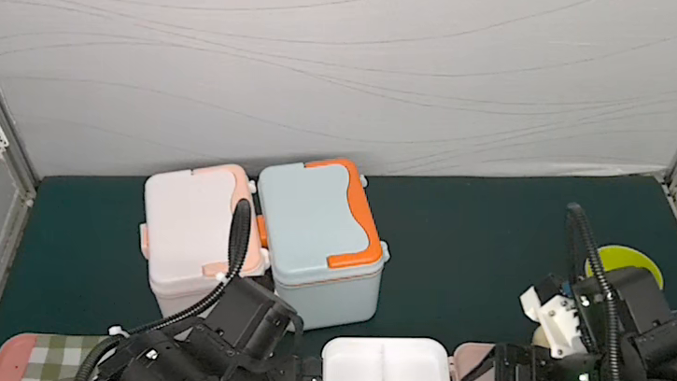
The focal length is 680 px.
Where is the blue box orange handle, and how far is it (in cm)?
(332, 256), 93.3 cm
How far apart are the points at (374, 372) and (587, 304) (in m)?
0.346
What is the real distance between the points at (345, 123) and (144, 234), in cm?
41.1
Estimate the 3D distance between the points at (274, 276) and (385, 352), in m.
0.186
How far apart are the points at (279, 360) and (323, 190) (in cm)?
39.1
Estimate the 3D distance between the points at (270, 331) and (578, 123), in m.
0.823
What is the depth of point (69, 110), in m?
1.157
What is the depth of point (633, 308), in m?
0.572
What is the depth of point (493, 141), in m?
1.216
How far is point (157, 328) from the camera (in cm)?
58.1
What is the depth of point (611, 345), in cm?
59.1
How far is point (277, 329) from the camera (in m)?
0.595
